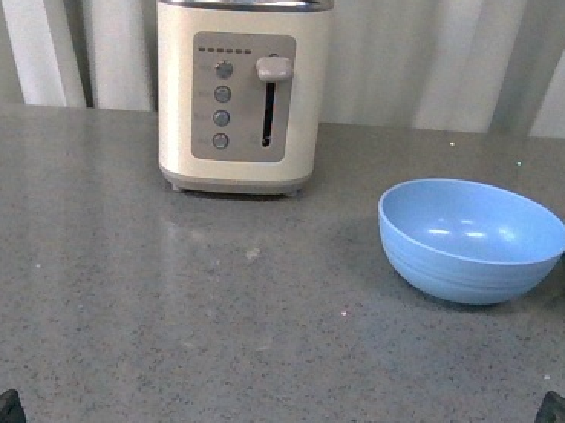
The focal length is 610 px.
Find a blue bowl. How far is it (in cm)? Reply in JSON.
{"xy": [467, 241], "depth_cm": 50.7}
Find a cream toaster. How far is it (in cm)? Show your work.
Pixel: (242, 29)
Endpoints: (160, 75), (322, 82)
Span in the image = sqrt((322 - 160)**2 + (82 - 75)**2) = 162 px
True span ~ 14.0 cm
Depth = focal length * true span / span in the image = 610 * 14.0 / 162 = 52.7 cm
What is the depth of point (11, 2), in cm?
73.7
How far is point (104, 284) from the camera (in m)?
0.459
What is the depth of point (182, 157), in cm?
55.9
